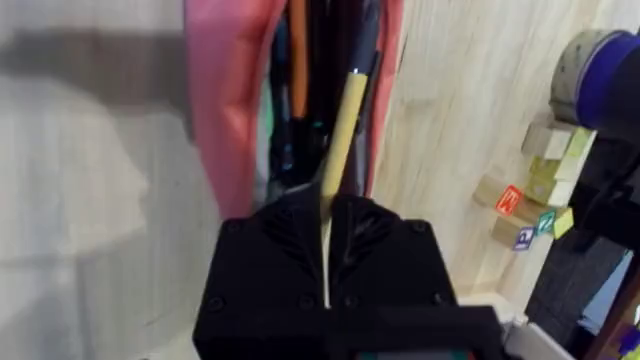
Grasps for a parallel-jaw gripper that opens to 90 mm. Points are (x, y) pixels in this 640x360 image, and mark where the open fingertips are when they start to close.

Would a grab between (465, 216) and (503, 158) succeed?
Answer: Yes

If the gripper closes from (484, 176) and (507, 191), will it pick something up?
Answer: Yes

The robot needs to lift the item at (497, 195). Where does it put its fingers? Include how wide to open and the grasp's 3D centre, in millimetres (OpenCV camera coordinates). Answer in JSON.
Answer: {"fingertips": [[463, 202], [516, 182]], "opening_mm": 76, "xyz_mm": [178, 18, 392]}

